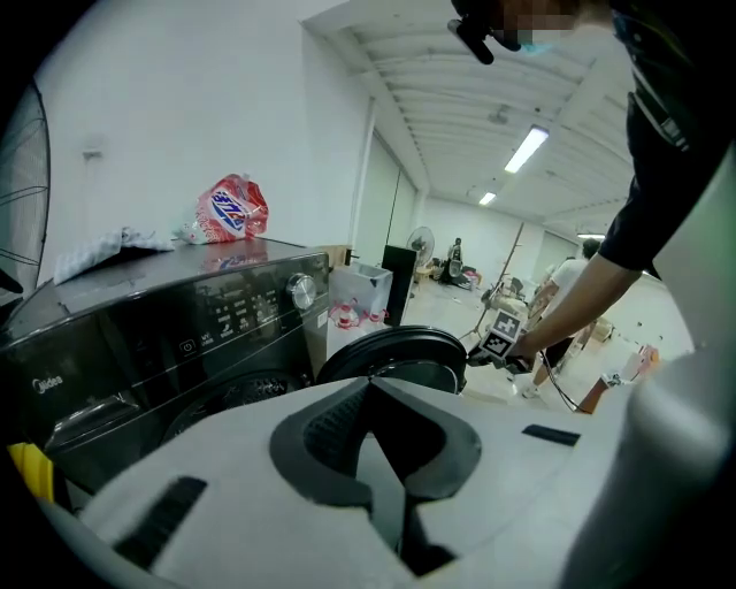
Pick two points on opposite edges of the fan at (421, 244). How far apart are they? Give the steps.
True span ≈ 67.5 cm
Endpoints: (416, 231), (428, 261)
Span in pixels = sqrt((428 - 416)^2 + (261 - 231)^2) = 32 px
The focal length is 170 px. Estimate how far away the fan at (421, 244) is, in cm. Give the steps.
Distance from the camera = focal length * true span / span in pixels = 170 * 67.5 / 32 = 358.6 cm
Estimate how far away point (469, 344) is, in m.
2.077
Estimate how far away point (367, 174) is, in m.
2.061
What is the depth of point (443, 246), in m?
4.912
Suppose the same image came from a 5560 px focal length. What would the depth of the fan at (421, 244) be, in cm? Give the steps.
Distance from the camera = focal length * true span / span in pixels = 5560 * 67.5 / 32 = 11728.1 cm
